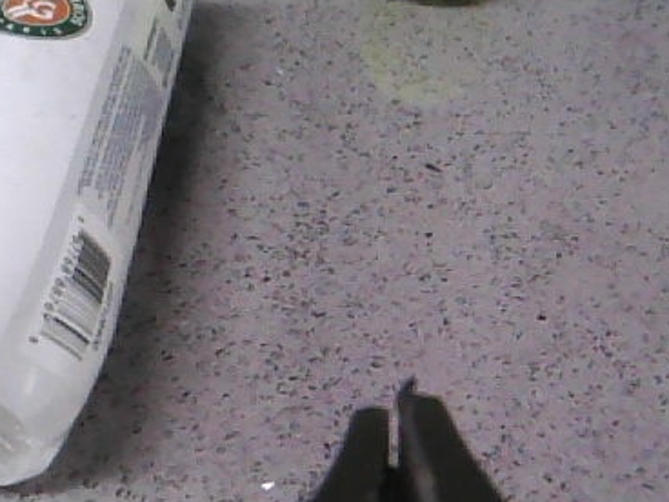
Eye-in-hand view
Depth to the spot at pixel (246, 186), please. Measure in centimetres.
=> Approx. 32.5cm
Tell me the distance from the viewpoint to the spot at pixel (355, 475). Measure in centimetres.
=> Approx. 9.3cm
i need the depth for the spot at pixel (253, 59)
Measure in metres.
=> Approx. 0.375m
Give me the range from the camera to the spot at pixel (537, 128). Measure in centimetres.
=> Approx. 34.8cm
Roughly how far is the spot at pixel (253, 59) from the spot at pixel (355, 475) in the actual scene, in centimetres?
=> Approx. 30.2cm
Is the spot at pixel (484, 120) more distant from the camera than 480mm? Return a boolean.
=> False
